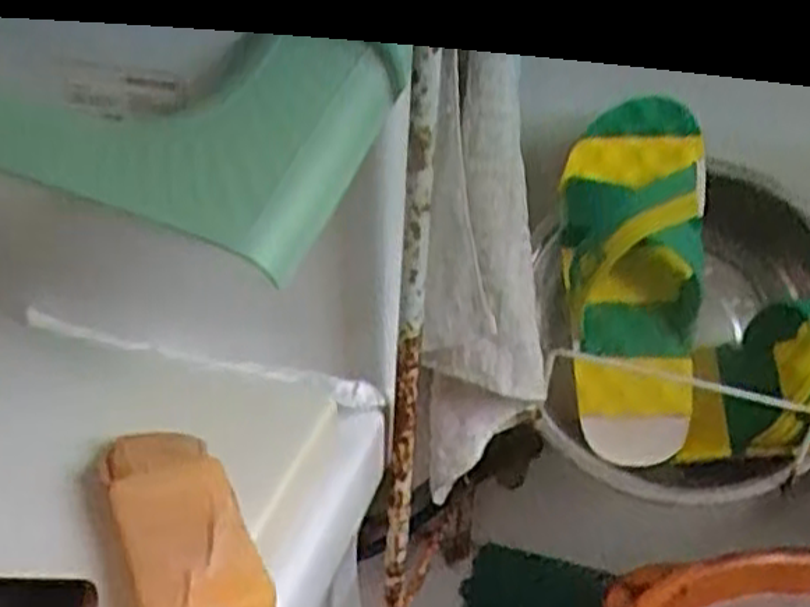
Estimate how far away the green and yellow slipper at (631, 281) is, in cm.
68.1
